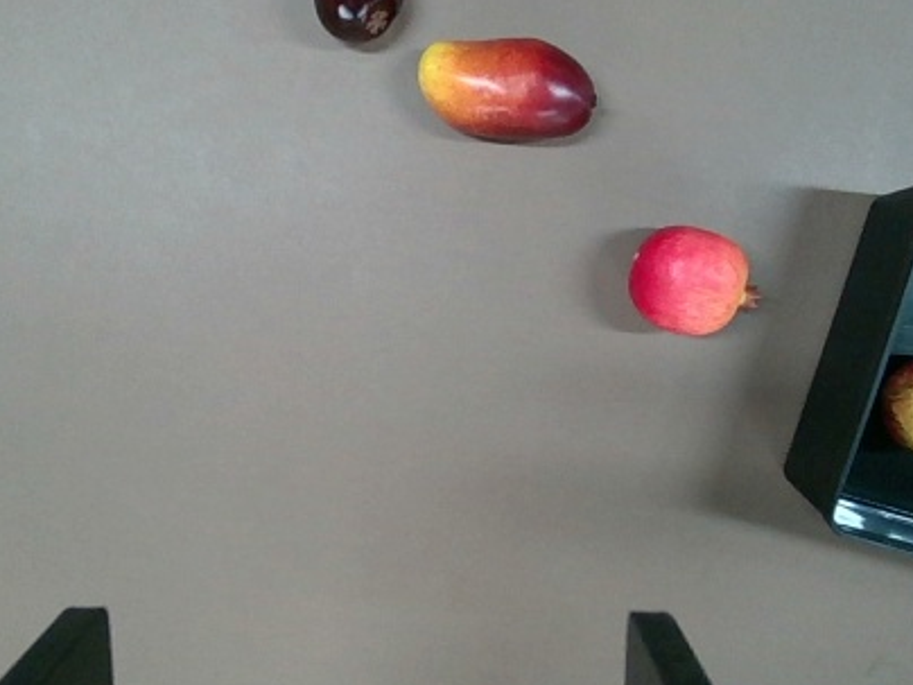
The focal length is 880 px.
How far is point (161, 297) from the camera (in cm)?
65.5
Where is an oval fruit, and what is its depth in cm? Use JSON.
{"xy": [498, 89], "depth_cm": 58.1}
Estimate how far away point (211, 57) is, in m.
0.64
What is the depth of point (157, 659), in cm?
68.7
